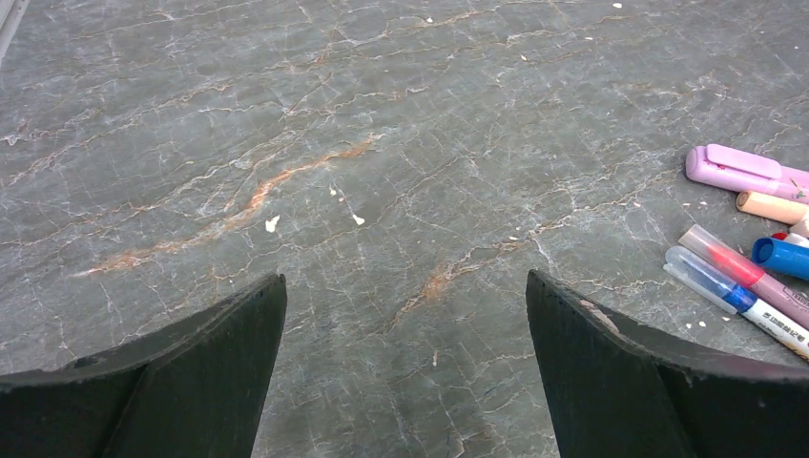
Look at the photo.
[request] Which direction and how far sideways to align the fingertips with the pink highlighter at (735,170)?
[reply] 18.9 cm right.
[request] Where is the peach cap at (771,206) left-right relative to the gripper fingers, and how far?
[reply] 20.6 cm right.
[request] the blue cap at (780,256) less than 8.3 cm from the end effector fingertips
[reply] No.
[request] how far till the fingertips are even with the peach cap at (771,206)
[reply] Around 7.5 cm.
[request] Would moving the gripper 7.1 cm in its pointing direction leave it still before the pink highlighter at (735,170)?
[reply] Yes.
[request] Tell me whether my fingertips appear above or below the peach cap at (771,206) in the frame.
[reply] Below.
